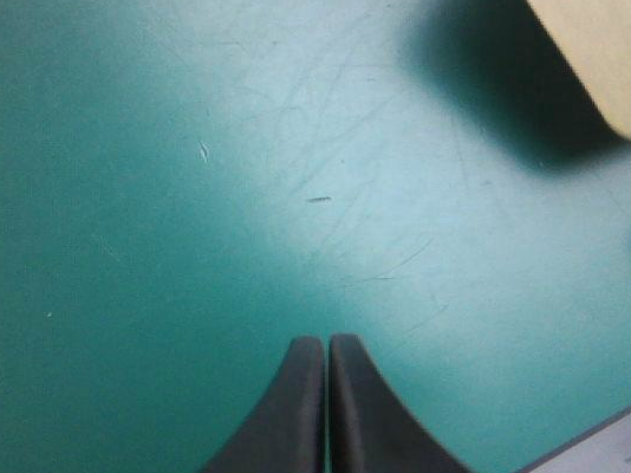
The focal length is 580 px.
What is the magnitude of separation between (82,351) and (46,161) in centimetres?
7.8

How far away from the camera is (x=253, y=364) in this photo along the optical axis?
23.0 centimetres

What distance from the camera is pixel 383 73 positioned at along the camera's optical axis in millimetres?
240

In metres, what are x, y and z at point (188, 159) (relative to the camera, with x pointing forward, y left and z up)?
(0.239, 0.052, 0.032)

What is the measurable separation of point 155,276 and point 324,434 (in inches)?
5.85

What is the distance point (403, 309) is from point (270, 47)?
0.396ft

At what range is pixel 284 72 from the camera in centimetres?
24.1

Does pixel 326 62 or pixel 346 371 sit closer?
pixel 346 371

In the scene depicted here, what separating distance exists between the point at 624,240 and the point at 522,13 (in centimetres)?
10.1

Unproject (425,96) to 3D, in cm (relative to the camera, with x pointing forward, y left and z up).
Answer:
(23.9, -4.5, 5.8)

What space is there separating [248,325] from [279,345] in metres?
0.014

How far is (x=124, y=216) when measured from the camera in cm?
23.7

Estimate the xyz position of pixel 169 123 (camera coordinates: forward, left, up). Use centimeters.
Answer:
(24.1, 6.0, 4.7)

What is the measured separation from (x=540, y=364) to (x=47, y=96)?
22.5cm

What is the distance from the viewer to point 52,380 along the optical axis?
0.760ft

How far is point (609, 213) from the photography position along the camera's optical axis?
9.10 inches

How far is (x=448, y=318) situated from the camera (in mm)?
229

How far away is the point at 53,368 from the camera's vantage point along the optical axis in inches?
9.13

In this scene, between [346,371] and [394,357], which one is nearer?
[346,371]

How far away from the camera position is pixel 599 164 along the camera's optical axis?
0.233 meters
